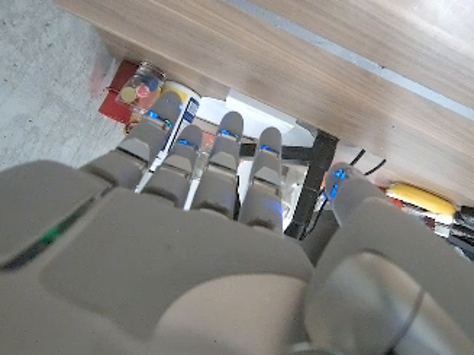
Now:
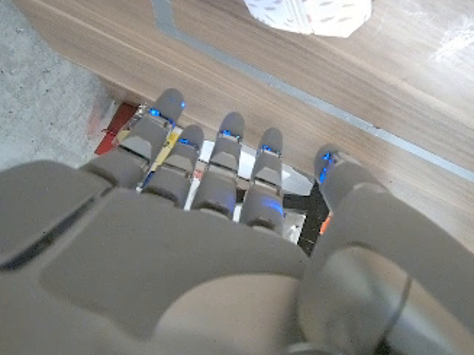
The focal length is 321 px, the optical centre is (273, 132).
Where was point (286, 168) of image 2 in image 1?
[289, 121]
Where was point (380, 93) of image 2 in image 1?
[387, 28]
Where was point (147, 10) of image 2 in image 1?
out of view
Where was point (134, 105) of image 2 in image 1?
[135, 62]
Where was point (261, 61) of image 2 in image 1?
[268, 0]
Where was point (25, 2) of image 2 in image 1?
out of view
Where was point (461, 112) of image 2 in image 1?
[467, 44]
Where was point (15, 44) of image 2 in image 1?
out of view
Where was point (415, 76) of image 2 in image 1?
[423, 6]
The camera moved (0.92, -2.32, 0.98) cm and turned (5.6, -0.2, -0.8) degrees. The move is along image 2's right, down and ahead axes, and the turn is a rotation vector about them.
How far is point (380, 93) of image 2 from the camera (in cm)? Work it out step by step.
Match in image 1: (387, 28)
Lens distortion: small, but non-square pixels can throw off triangulation
Estimated depth ≈ 27.1 cm
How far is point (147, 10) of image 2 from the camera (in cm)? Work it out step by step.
Match in image 1: out of view, so can't triangulate
Estimated depth ≈ 30.2 cm
